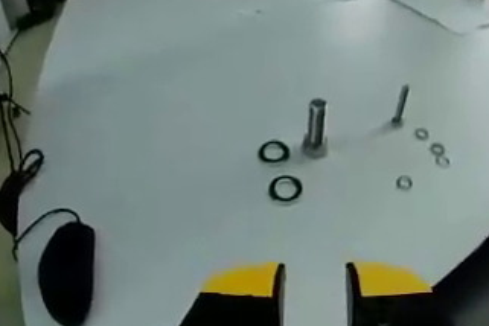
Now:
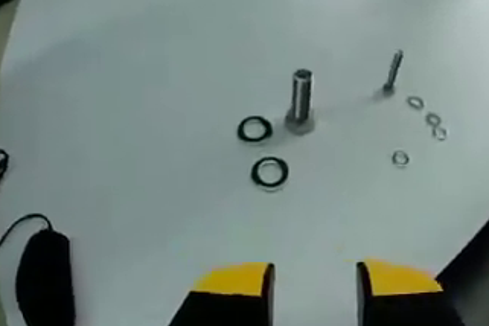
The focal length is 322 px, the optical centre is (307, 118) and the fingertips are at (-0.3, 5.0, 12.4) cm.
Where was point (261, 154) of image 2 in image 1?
[278, 173]
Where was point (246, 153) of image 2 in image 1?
[264, 172]
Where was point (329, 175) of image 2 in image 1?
[340, 195]
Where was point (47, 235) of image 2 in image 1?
[75, 227]
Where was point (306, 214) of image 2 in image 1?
[318, 226]
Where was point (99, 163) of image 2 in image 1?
[128, 171]
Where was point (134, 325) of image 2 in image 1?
[147, 320]
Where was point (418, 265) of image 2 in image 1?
[408, 266]
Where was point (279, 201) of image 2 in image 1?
[292, 215]
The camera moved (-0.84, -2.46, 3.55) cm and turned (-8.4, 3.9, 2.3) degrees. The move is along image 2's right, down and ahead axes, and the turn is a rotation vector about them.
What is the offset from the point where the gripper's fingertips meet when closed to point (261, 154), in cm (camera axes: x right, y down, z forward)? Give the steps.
Match in image 1: (278, 173)
Lens distortion: small
Corrected for the turn = (278, 173) rotated by (8.4, -3.9, -2.3) degrees = (258, 127)
Disparity in y = 127 − 154 = -27 px
Pixels from centre = 127 − 118 = 9 px
Depth = (focal length × move down − pixels from centre × move ahead) / disparity = (322 × (-2.46) − 9 × 3.55) / (-27) = (-792.12 − 31.95) / (-27) = -824.07 / (-27) = 30.5 cm
Right of the camera = (x − centre x) × depth / focal length = (261 − 307) × 30.5 / 322 = -4.4 cm
Down from the camera = (y − centre y) × depth / focal length = (154 − 118) × 30.5 / 322 = 3.4 cm
From the fingertips = (right, down, depth) − fingertips = (-4.4, 3.4, 30.5) − (-0.3, 5.0, 12.4) = (-4.1, -1.6, 18.1) cm
Between the fingers? no
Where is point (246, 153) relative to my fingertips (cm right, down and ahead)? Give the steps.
Match in image 1: (264, 172)
Lens distortion: small
Corrected for the turn = (264, 172) rotated by (8.4, -3.9, -2.3) degrees = (243, 127)
Disparity in y = 127 − 153 = -26 px
Pixels from centre = 127 − 118 = 9 px
Depth = (focal length × move down − pixels from centre × move ahead) / disparity = (322 × (-2.46) − 9 × 3.55) / (-26) = (-792.12 − 31.95) / (-26) = -824.07 / (-26) = 31.7 cm
Right of the camera = (x − centre x) × depth / focal length = (246 − 307) × 31.7 / 322 = -6.0 cm
Down from the camera = (y − centre y) × depth / focal length = (153 − 118) × 31.7 / 322 = 3.4 cm
From the fingertips = (right, down, depth) − fingertips = (-6.0, 3.4, 31.7) − (-0.3, 5.0, 12.4) = (-5.7, -1.6, 19.3) cm
Between the fingers? no
